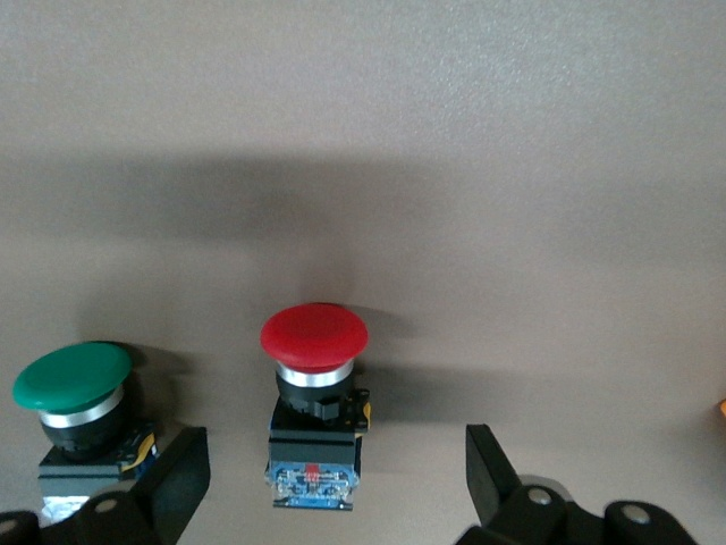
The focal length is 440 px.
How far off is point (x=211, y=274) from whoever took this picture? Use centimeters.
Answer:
roughly 17.3 cm
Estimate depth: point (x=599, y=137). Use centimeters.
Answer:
roughly 15.2 cm
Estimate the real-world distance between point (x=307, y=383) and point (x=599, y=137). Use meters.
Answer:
roughly 0.133 m
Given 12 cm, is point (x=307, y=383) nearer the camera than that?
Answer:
no
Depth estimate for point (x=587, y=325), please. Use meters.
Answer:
roughly 0.176 m
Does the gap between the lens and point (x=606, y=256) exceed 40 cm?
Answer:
no
